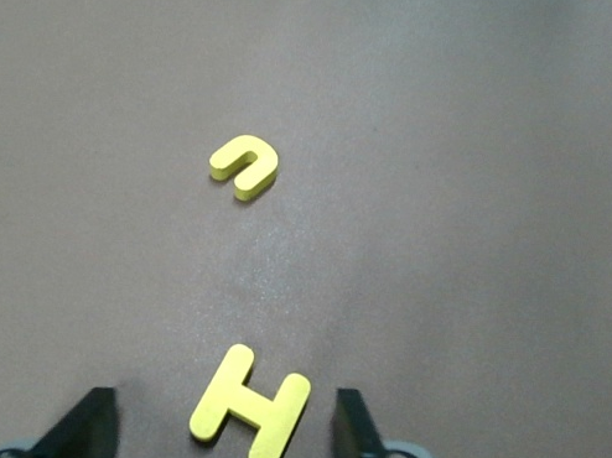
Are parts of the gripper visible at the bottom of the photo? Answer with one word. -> Yes
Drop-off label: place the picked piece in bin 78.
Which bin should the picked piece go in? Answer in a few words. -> Bin 78
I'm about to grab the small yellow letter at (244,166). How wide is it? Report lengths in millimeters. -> 26 mm
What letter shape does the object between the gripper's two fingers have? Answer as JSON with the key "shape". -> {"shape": "H"}
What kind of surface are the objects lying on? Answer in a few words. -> A plain greyish surface
